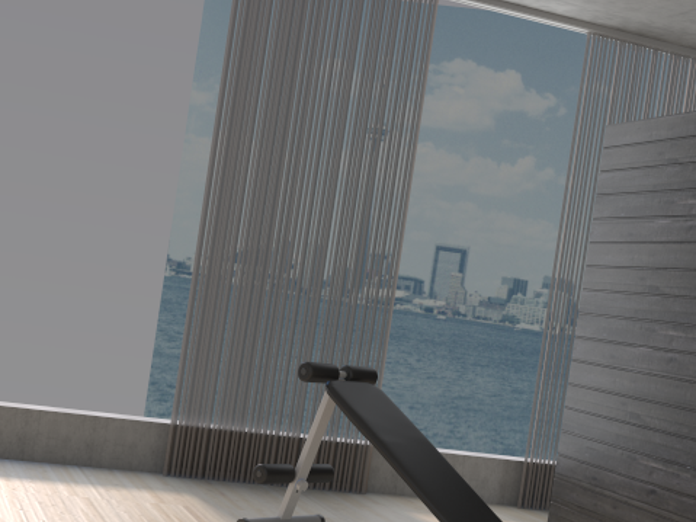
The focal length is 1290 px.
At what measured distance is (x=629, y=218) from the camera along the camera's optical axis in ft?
21.2

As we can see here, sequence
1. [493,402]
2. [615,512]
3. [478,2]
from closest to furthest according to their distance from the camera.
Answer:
[615,512]
[478,2]
[493,402]

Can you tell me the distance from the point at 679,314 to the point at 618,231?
767mm

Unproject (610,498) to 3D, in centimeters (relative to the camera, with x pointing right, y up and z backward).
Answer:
(129, -116, -622)

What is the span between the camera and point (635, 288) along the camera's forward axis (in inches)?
248

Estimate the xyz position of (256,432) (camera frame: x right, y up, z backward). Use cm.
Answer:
(-48, -90, -674)

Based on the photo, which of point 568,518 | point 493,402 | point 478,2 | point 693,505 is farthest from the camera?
point 493,402

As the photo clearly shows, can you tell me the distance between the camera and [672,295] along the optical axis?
600cm

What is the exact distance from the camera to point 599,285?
6638 mm

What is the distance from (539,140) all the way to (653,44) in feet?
95.0

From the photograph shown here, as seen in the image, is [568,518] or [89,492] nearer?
[89,492]

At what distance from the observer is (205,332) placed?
6.65m

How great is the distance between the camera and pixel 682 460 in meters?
5.70

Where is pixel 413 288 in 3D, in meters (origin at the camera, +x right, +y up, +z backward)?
(1.86, -0.79, -36.44)

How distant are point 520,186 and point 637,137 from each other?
97.7ft

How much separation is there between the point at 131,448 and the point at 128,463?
8 cm

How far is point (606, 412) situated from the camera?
6.37 meters

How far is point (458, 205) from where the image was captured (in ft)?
119

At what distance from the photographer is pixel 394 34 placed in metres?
6.93

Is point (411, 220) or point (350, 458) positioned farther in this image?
point (411, 220)

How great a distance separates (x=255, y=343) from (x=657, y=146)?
7.46ft

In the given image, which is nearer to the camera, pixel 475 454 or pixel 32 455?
pixel 32 455

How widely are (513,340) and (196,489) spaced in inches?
1182
